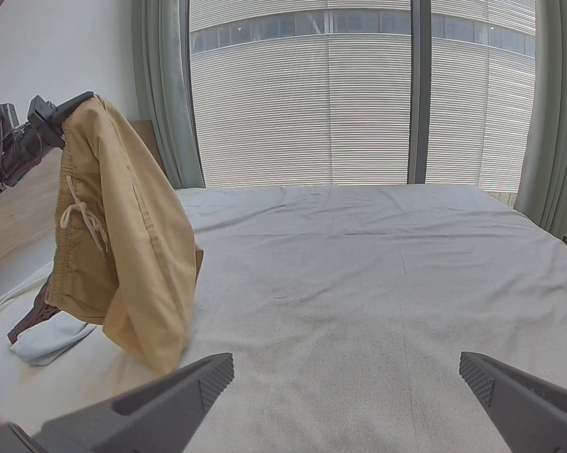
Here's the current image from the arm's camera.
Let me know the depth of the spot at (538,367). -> About 20.5 cm.
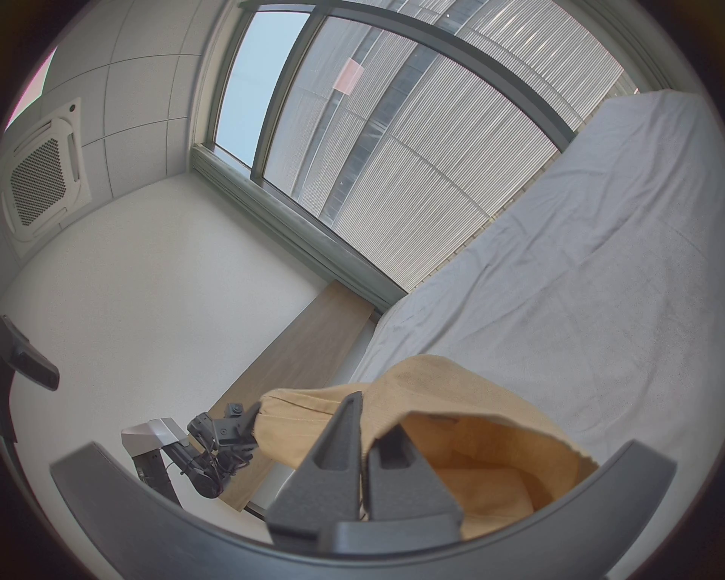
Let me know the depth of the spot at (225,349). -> About 93.3 cm.
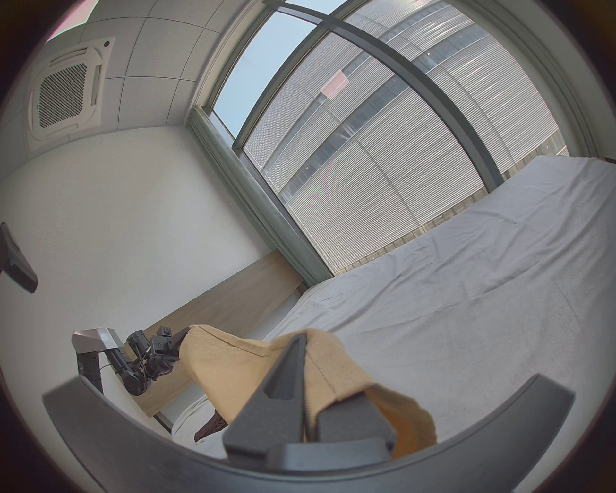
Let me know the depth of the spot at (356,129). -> About 99.6 cm.
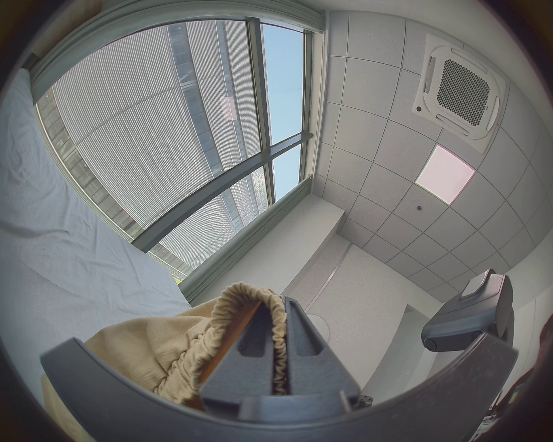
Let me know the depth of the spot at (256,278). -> About 196.3 cm.
